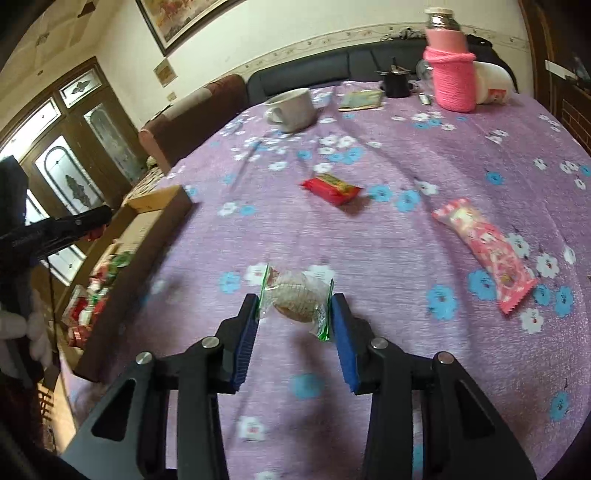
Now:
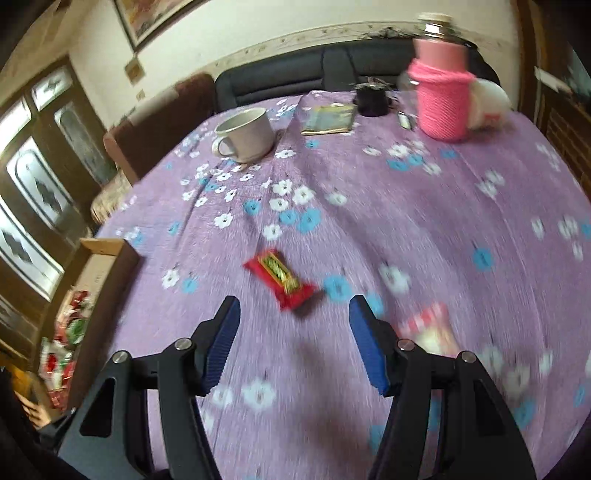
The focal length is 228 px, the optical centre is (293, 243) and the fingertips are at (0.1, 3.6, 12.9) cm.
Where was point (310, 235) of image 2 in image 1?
[354, 164]
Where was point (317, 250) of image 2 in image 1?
[361, 172]
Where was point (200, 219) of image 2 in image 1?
[254, 168]
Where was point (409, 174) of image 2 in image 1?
[430, 130]
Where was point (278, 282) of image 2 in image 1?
[334, 186]
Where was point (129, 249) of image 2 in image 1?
[184, 195]
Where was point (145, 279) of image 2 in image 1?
[198, 217]
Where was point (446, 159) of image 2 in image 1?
[460, 122]
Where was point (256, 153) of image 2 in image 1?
[303, 122]
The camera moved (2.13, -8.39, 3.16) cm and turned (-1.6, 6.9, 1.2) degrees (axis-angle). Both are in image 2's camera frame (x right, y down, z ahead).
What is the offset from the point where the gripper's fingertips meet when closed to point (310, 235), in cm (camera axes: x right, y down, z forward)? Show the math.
In image 1: (354, 164)
Lens distortion: too large to triangulate
Depth by eye ≈ 19.7 cm
Right of the camera = (x - centre x) * depth / focal length = (310 - 293) * 19.7 / 228 = 1.5 cm
Down from the camera = (y - centre y) * depth / focal length = (235 - 243) * 19.7 / 228 = -0.7 cm
Offset = (right, down, depth) - fingertips = (1.5, -0.7, 19.7) - (0.1, 3.6, 12.9) = (1.4, -4.3, 6.8) cm
Would closing now pinch that exact spot? no
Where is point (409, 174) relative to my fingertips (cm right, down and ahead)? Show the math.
In image 1: (430, 130)
Lens distortion: too large to triangulate
Depth by eye ≈ 21.5 cm
Right of the camera ≈ 12.5 cm
Down from the camera ≈ -7.5 cm
Offset = (right, down, depth) - fingertips = (12.5, -7.5, 21.5) - (0.1, 3.6, 12.9) = (12.4, -11.1, 8.6) cm
Would closing now pinch that exact spot? no
